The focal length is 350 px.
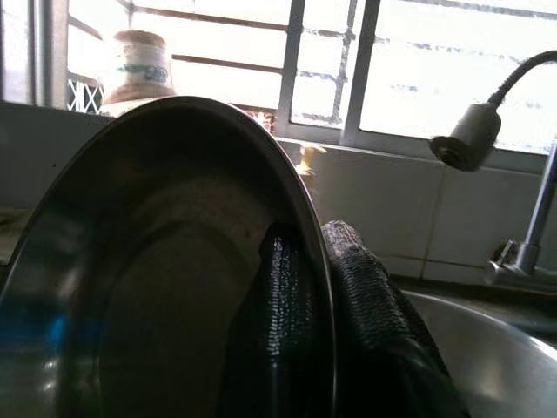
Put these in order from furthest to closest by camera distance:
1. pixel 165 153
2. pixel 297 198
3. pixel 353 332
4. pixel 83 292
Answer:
pixel 83 292
pixel 165 153
pixel 297 198
pixel 353 332

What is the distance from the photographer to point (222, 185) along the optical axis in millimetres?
141

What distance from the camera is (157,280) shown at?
0.159 metres

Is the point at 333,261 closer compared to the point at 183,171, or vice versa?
the point at 333,261

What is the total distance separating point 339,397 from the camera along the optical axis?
0.207ft

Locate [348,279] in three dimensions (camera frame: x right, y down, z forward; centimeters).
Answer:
(1.4, 1.5, 7.2)

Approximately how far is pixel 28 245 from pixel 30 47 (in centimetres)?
66.8

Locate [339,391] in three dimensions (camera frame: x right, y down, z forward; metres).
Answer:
(0.011, 0.033, 0.063)

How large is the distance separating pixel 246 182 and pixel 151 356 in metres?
0.086

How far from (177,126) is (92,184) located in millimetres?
62

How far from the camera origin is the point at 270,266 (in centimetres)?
7.3

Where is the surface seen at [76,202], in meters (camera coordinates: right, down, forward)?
(-0.095, -0.002, 0.167)

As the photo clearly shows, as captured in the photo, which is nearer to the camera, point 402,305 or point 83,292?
point 402,305

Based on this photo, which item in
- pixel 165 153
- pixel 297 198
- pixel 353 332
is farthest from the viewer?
pixel 165 153

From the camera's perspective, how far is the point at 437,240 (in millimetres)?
567

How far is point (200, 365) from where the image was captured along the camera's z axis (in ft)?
0.440

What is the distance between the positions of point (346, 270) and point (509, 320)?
539mm

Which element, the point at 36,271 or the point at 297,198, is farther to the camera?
the point at 36,271

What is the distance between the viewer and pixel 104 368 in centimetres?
16.5

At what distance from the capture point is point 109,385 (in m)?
0.159

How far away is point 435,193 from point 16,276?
54.0 cm

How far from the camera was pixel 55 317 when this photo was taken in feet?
0.552

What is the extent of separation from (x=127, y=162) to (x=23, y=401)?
0.371 feet
